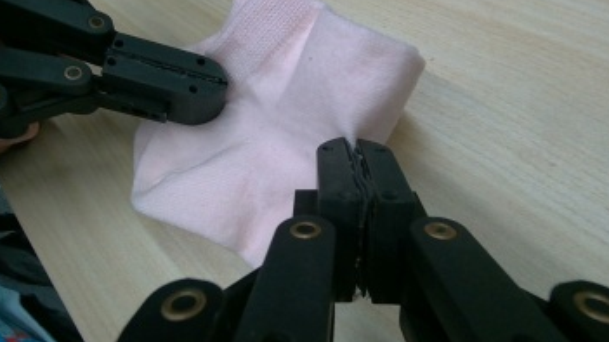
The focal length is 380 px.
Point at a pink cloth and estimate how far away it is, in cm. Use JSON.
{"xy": [325, 75], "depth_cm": 9.5}
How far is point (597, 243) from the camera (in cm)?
10.4
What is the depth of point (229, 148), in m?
0.123
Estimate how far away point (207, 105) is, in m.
0.131
